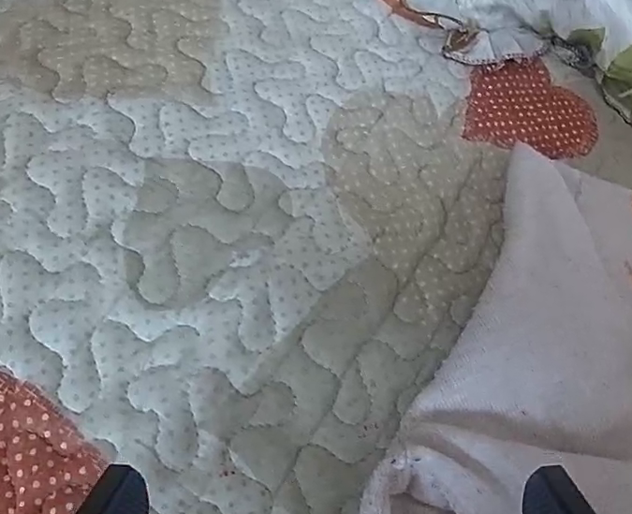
- The point at (319, 402) or the point at (198, 50): which one is nearer the camera?
- the point at (319, 402)
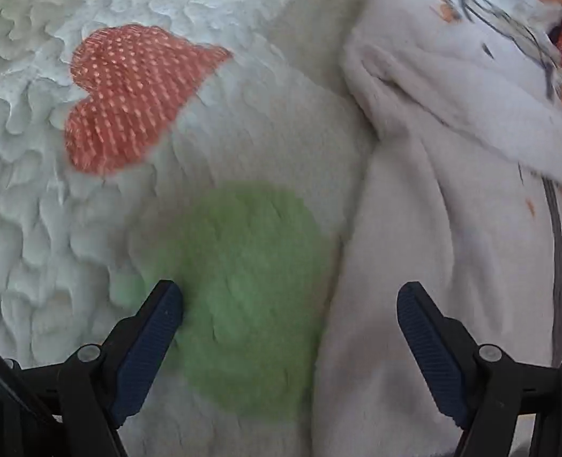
- The point at (462, 383) or the point at (214, 205): which one is nearer the camera?
- the point at (462, 383)
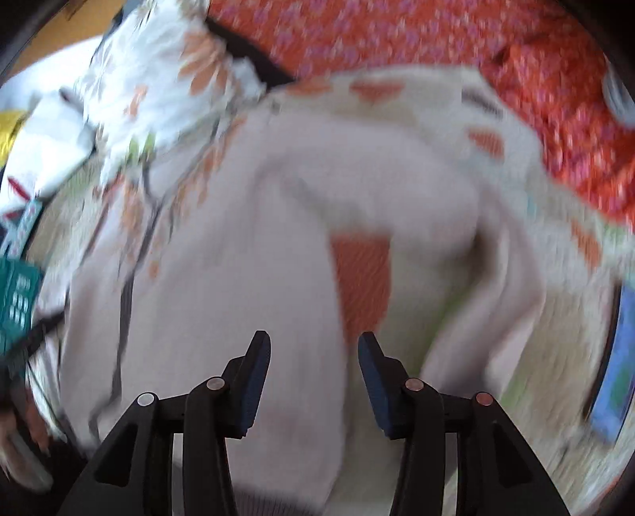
- The point at (212, 203) or the point at (161, 410): which one is nearer the camera?
- the point at (161, 410)
